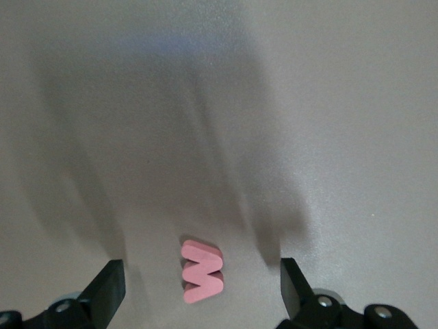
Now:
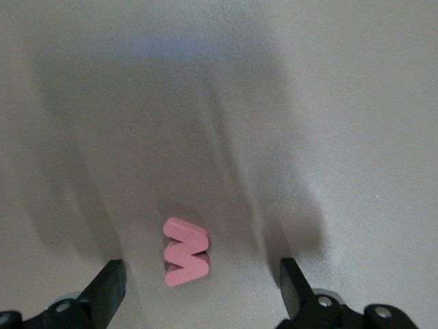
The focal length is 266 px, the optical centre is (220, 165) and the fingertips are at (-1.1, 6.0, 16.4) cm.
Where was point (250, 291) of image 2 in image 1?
[261, 304]
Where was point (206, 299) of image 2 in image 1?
[221, 313]
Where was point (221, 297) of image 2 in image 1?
[234, 311]
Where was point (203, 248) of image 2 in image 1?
[218, 268]
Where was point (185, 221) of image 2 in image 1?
[201, 243]
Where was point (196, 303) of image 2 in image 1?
[212, 317]
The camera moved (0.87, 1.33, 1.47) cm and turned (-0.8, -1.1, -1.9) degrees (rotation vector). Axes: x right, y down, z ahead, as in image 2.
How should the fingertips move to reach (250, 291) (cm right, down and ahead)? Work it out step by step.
Same point in image 1: (261, 304)
Lens distortion: small
With the camera's turn undone = (261, 304) rotated by (0.8, 1.1, 1.9) degrees = (261, 301)
Parallax in x = 261 - 250 = 11 px
Pixels from centre = 261 - 220 = 41 px
Depth = (focal length * move right - pixels from centre * move ahead) / parallax = (266 * 0.87 - 41 * 1.47) / 11 = (231.42 - 60.27) / 11 = 171.15 / 11 = 15.6 cm
Right of the camera = (x - centre x) * depth / focal length = (250 - 220) * 15.6 / 266 = 1.8 cm
Down from the camera = (y - centre y) * depth / focal length = (291 - 165) * 15.6 / 266 = 7.4 cm
From the fingertips = (right, down, depth) - fingertips = (1.8, 7.4, 15.6) - (-1.1, 6.0, 16.4) = (2.9, 1.4, -0.8) cm
Would closing now pinch that exact spot? maybe
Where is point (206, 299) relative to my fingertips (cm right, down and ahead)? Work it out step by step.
Same point in image 1: (221, 313)
Lens distortion: small
With the camera's turn undone = (221, 313) rotated by (0.8, 1.1, 1.9) degrees = (221, 308)
Parallax in x = 221 - 206 = 15 px
Pixels from centre = 221 - 220 = 1 px
Depth = (focal length * move right - pixels from centre * move ahead) / parallax = (266 * 0.87 - 1 * 1.47) / 15 = (231.42 - 1.47) / 15 = 229.95 / 15 = 15.3 cm
Right of the camera = (x - centre x) * depth / focal length = (206 - 220) * 15.3 / 266 = -0.8 cm
Down from the camera = (y - centre y) * depth / focal length = (299 - 165) * 15.3 / 266 = 7.7 cm
From the fingertips = (right, down, depth) - fingertips = (-0.8, 7.7, 15.3) - (-1.1, 6.0, 16.4) = (0.3, 1.7, -1.1) cm
Would closing now pinch that exact spot? maybe
